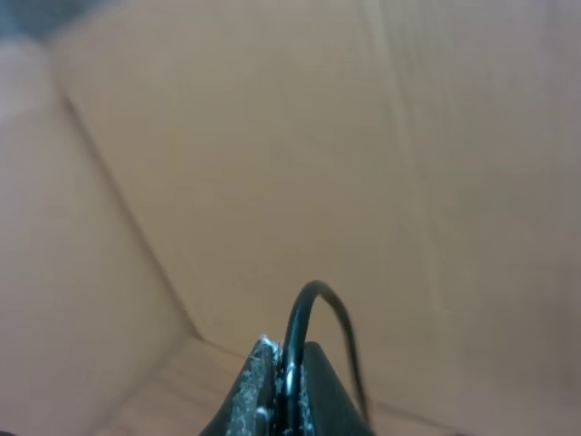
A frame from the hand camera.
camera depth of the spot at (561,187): 34.1 cm
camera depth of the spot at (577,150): 31.8 cm
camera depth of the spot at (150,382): 101.1 cm
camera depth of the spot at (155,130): 64.1 cm
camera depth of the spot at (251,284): 71.8 cm
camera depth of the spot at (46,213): 76.1 cm
